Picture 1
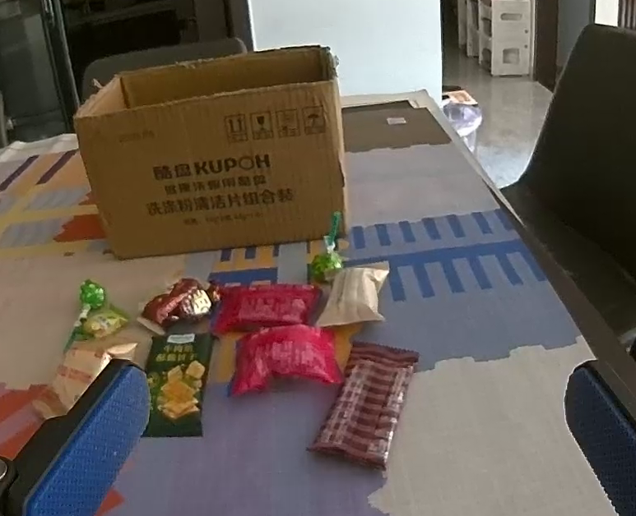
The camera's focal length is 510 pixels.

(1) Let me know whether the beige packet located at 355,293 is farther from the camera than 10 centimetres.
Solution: yes
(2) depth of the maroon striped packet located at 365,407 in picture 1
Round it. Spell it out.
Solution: twenty-nine centimetres
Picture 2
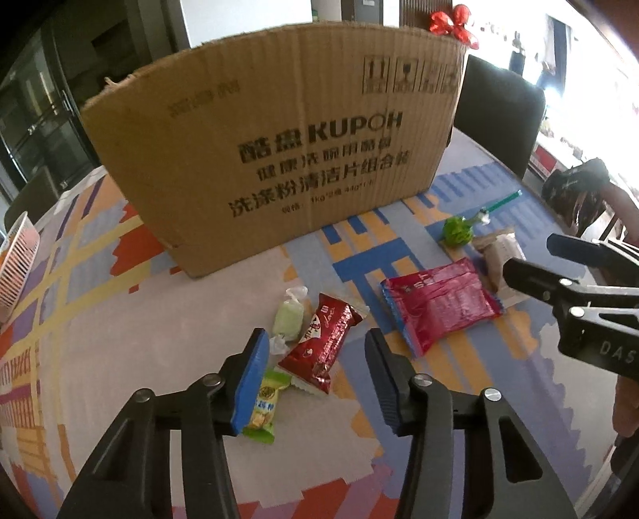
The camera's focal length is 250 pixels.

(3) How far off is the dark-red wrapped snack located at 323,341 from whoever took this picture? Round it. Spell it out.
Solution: thirteen centimetres
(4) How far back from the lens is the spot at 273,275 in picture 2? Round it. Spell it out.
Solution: seventeen centimetres
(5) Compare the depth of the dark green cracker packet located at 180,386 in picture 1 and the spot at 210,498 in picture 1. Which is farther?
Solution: the dark green cracker packet located at 180,386 in picture 1
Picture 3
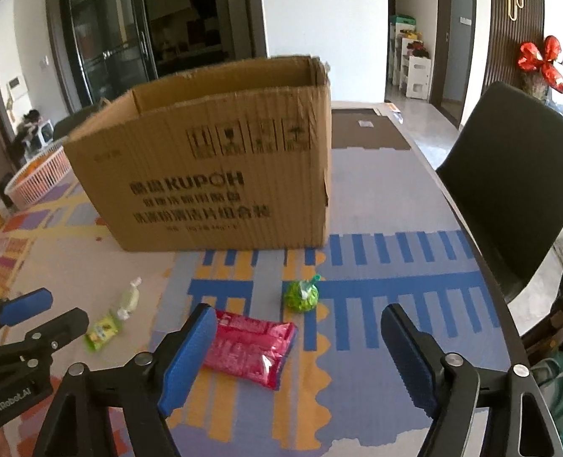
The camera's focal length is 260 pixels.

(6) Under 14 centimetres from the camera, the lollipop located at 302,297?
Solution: no
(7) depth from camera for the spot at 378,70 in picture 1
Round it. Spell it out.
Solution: one hundred fifty-two centimetres
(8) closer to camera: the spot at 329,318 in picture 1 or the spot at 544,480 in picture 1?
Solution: the spot at 544,480 in picture 1
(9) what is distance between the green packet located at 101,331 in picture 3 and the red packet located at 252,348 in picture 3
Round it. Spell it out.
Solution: fourteen centimetres
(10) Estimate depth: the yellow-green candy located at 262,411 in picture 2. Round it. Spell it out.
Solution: eleven centimetres
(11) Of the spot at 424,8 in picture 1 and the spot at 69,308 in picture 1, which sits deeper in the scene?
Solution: the spot at 424,8 in picture 1
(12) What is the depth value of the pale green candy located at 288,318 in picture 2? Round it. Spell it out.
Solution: fifteen centimetres
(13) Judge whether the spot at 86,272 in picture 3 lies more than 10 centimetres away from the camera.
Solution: yes
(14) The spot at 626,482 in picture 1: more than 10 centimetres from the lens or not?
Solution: no
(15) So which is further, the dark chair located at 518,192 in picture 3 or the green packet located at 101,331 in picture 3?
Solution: the dark chair
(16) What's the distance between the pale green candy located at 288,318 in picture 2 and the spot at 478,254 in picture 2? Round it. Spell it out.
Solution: sixteen centimetres
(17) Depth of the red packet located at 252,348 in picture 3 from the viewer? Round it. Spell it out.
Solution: sixteen centimetres
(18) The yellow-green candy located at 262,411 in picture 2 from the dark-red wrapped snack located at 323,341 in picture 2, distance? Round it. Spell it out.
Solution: five centimetres
